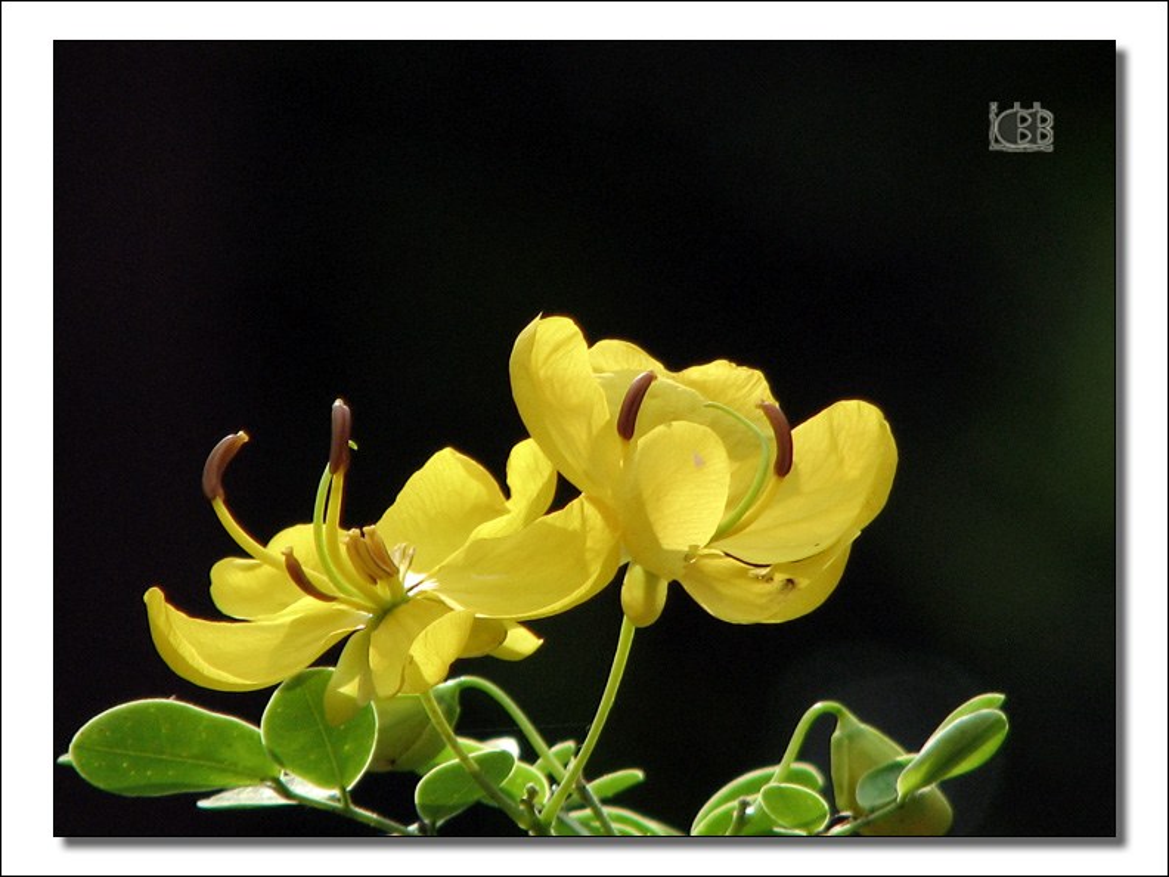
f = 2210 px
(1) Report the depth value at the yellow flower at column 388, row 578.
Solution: Around 8.6in.
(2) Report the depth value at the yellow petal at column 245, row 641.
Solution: Around 8.6in.
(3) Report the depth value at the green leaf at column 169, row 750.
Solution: Around 8.9in.
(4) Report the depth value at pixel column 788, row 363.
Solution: Around 12.4in.
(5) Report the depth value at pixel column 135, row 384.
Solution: Around 12.1in.
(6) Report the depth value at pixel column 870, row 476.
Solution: Around 8.7in.
